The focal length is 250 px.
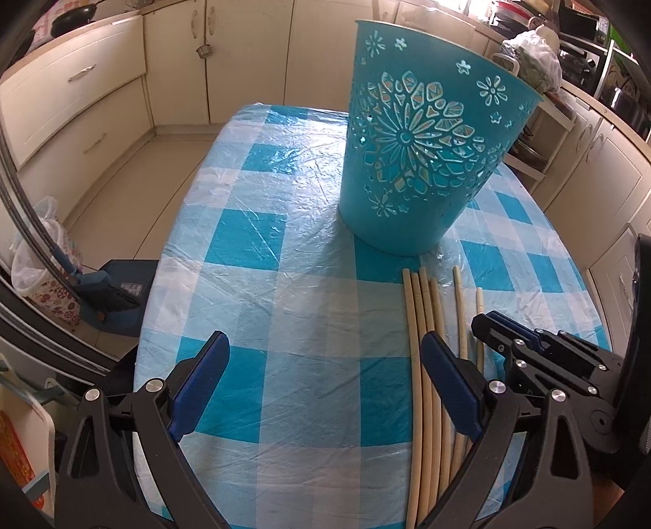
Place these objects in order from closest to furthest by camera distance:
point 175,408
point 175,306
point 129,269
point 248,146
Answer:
point 175,408 < point 175,306 < point 248,146 < point 129,269

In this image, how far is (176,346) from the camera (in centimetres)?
12.9

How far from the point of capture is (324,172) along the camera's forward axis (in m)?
0.244

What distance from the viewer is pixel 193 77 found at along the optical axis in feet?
2.506

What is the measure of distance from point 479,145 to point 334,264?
126 mm

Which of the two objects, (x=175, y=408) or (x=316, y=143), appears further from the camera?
(x=316, y=143)

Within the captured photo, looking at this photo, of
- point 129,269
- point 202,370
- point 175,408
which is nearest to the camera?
point 175,408

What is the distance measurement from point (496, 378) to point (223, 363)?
0.605 ft

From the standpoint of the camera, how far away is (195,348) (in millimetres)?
131

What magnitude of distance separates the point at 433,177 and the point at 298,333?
0.401ft

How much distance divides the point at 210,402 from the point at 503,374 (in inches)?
8.05

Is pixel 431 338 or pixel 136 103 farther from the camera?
pixel 136 103

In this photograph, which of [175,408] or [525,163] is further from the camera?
[525,163]

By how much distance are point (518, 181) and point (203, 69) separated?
3.860 ft

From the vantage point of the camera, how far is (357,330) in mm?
155

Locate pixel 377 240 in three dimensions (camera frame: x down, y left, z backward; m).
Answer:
(-0.019, -0.041, -0.188)

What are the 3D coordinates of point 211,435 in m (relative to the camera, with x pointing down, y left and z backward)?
(0.093, 0.061, -0.103)

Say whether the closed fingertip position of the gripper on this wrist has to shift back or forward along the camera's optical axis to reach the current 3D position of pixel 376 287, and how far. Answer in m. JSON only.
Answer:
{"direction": "forward", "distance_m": 0.046}

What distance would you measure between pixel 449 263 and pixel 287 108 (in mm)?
306

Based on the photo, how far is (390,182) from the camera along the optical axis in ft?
0.468

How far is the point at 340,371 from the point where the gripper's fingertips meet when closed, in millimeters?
31

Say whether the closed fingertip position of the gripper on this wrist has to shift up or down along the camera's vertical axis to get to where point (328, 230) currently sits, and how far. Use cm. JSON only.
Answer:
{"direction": "up", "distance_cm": 6.3}

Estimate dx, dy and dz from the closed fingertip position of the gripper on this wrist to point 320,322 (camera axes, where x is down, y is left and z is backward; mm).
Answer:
(2, 2, -25)

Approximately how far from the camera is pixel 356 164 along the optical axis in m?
0.157

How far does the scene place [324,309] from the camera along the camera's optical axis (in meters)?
0.161

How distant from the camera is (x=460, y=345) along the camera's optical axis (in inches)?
6.06

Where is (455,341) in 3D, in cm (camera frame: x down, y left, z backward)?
(5.6, -9.6, -15.8)
